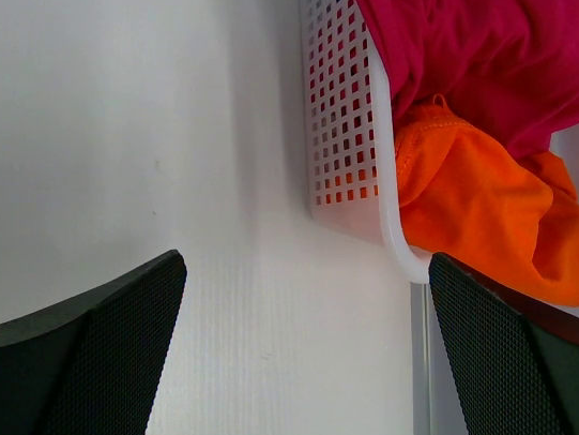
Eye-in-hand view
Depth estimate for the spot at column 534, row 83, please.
about 25.1 centimetres
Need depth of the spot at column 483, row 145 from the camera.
about 24.1 centimetres
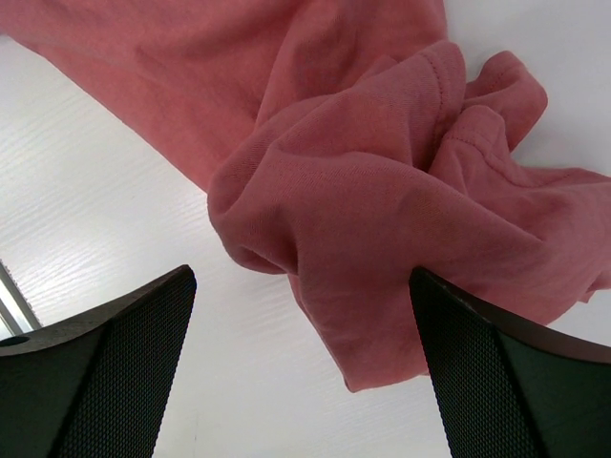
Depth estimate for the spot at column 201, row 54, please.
about 20.2 centimetres
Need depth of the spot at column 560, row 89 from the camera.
about 21.3 centimetres
